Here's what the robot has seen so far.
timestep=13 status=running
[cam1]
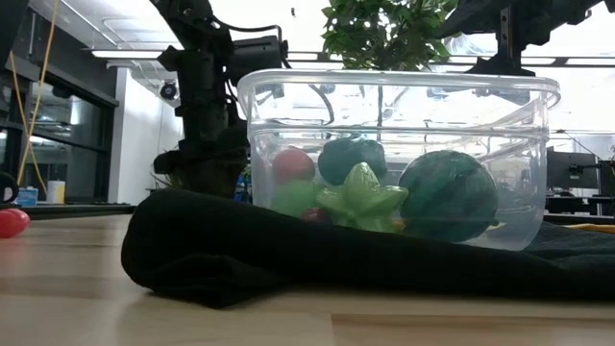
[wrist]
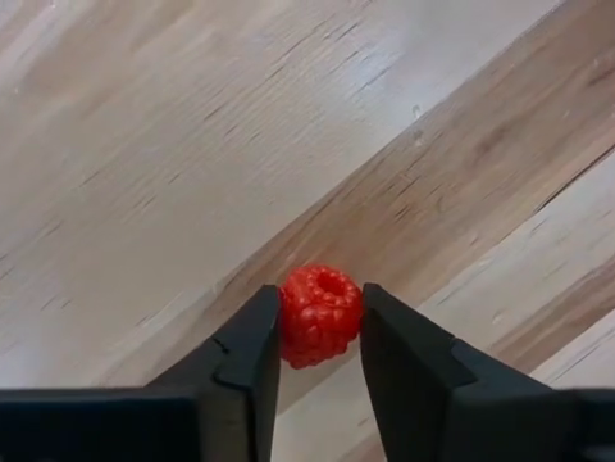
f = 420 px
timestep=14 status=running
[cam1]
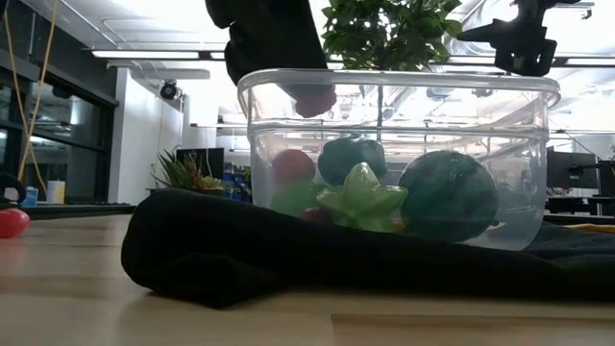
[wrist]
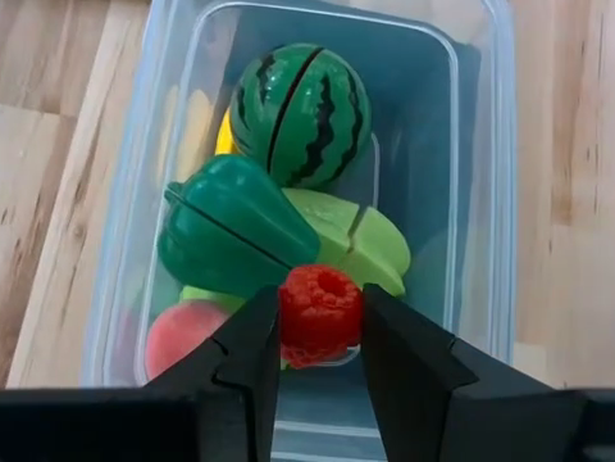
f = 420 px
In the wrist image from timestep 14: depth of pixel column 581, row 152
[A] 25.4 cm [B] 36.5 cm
A
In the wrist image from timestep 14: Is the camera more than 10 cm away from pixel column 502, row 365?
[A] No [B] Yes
A
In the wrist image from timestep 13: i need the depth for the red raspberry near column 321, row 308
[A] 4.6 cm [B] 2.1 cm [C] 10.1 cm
C
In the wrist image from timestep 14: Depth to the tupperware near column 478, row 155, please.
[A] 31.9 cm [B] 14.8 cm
B
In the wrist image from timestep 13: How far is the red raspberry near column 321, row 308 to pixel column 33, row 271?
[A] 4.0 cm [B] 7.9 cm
B
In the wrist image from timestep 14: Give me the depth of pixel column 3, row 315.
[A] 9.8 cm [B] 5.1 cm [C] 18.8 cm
C
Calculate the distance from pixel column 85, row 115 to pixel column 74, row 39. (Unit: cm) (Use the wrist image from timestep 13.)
1.8 cm.
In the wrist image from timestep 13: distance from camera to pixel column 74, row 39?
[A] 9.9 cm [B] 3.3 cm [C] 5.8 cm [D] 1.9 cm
A
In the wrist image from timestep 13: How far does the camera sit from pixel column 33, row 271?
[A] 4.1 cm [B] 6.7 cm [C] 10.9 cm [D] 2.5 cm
C
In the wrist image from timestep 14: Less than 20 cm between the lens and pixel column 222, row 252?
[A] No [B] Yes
B
